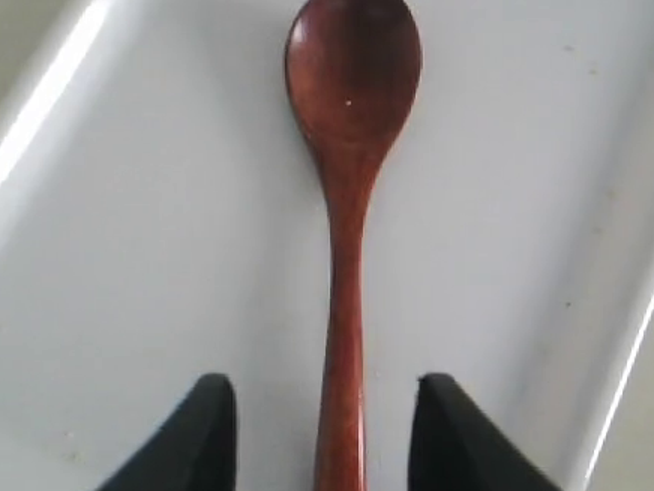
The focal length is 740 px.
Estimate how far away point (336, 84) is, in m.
0.222
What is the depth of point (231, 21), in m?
0.237
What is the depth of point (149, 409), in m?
0.209
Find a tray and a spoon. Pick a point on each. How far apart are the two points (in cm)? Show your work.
Tray: at (126, 245), depth: about 22.0 cm
Spoon: at (353, 54), depth: about 22.3 cm
Difference in the image plane: about 8.8 cm
Depth difference = 22.3 - 22.0 = 0.3 cm
Straight-line distance = sqrt(difference in the image plane^2 + depth difference^2) = sqrt(8.8^2 + 0.3^2) = 8.8 cm
